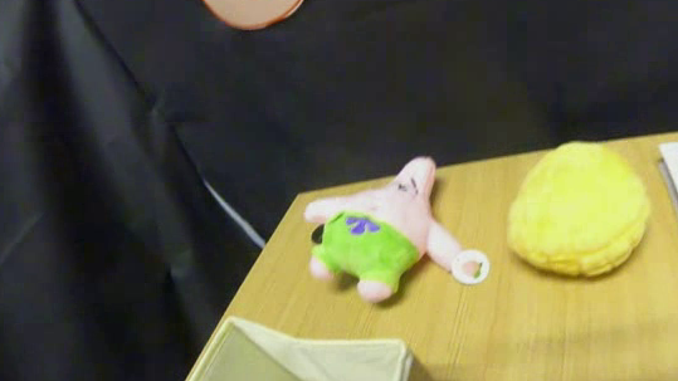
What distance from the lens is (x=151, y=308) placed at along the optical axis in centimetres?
99.2

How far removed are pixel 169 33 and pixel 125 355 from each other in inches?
36.80

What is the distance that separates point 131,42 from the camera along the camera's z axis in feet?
3.159

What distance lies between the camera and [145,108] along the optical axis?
1043mm

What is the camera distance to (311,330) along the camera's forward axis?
1.958 feet

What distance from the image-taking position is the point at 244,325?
15.21 inches

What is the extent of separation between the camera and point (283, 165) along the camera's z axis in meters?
1.082

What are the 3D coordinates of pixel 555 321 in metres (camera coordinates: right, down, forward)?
(0.247, 0.168, 0.403)

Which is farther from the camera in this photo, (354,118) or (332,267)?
(354,118)

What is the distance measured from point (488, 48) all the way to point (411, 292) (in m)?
0.498

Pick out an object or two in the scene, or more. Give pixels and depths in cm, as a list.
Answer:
- yellow round plush [576,210]: 39.4 cm
- pink star-shaped plush toy [384,233]: 54.7 cm

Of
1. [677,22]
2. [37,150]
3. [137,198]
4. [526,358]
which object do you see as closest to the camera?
[526,358]

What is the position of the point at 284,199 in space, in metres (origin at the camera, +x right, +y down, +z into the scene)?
(-0.155, 0.027, 1.174)

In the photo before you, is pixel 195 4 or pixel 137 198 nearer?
pixel 195 4

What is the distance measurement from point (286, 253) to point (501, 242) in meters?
0.436

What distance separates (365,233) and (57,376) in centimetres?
84.7

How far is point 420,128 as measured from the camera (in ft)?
2.765

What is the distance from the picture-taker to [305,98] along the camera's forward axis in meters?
0.908
